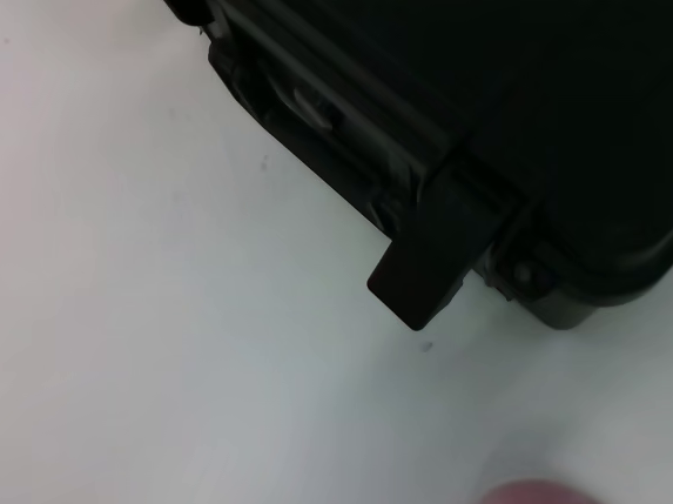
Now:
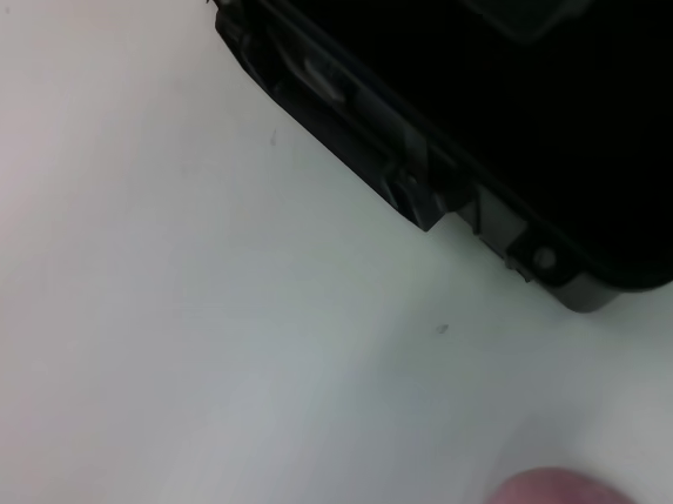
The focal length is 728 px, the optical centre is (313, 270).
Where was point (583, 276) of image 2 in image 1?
[559, 291]
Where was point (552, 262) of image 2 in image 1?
[529, 278]
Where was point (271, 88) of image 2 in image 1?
[262, 117]
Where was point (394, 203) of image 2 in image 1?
[379, 226]
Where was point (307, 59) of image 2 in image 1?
[295, 89]
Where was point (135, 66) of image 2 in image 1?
[130, 96]
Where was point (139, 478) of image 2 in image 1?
[132, 495]
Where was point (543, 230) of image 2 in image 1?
[519, 247]
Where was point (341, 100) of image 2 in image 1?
[328, 127]
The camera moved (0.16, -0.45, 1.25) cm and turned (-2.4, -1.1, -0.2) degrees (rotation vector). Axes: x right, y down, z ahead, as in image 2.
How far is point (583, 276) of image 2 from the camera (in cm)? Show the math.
Same point in image 1: (559, 291)
Lens distortion: small
Without the rotation = (559, 291) rotated by (2.4, 1.1, 0.2) degrees = (575, 261)
Disparity in y = 261 - 276 = -15 px
Pixels from centre = 261 - 270 = -9 px
Depth = (focal length * move down - pixels from centre * move ahead) / disparity = (728 * (-0.45) - (-9) * 1.25) / (-15) = (-327.6 - (-11.25)) / (-15) = -316.35 / (-15) = 21.1 cm
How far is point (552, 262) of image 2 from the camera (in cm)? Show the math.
Same point in image 1: (529, 278)
Lens distortion: small
Without the rotation = (529, 278) rotated by (2.4, 1.1, 0.2) degrees = (544, 248)
Disparity in y = 248 - 262 = -14 px
Pixels from centre = 248 - 270 = -22 px
Depth = (focal length * move down - pixels from centre * move ahead) / disparity = (728 * (-0.45) - (-22) * 1.25) / (-14) = (-327.6 - (-27.5)) / (-14) = -300.1 / (-14) = 21.4 cm
